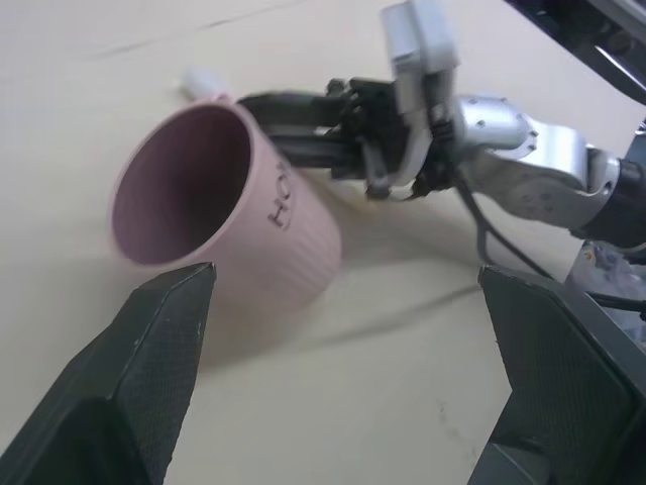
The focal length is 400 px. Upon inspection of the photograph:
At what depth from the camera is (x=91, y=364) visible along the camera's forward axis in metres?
0.06

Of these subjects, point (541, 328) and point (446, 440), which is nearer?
point (541, 328)

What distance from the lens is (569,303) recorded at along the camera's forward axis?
0.07 meters

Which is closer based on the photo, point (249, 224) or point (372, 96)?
point (249, 224)

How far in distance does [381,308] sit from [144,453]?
22.0cm

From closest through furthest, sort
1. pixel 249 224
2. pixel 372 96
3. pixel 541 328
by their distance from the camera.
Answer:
pixel 541 328 → pixel 249 224 → pixel 372 96

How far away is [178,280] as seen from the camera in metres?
0.08

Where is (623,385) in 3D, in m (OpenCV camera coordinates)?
(0.044, 0.021, 0.057)

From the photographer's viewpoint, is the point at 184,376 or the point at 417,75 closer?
the point at 184,376

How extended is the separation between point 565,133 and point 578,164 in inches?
0.90

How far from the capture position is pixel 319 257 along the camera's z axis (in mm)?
207

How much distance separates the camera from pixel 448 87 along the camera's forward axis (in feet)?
0.65

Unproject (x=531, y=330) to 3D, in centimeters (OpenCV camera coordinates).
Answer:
(4.1, 1.7, 7.8)

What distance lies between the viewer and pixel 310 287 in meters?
0.21

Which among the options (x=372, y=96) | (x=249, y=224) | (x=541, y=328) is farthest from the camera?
(x=372, y=96)

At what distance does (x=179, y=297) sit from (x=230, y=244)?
8.3 centimetres

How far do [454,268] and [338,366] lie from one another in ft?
0.40

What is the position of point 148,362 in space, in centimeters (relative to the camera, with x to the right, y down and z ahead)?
(-2.8, 1.9, 6.4)

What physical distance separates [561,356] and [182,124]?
181 millimetres

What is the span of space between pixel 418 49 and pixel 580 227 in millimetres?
199

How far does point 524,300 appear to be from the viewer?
3.21 inches

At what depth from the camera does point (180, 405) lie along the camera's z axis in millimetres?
76

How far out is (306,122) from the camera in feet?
0.81
